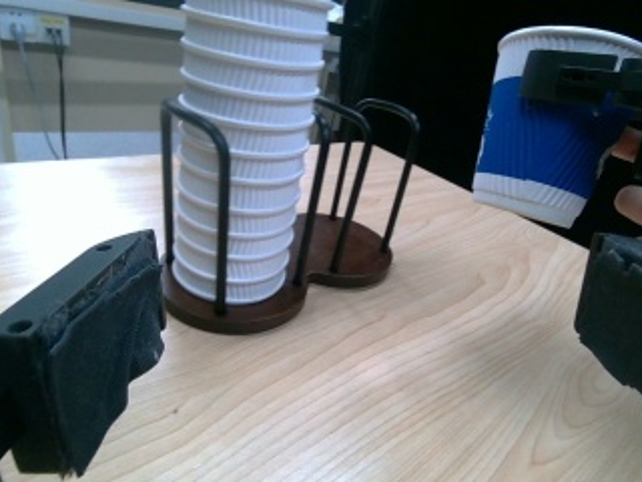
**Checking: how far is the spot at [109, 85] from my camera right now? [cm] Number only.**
141.8

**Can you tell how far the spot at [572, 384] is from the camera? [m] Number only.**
0.292

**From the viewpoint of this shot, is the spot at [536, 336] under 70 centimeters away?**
yep

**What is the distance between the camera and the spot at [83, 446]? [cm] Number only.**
6.6

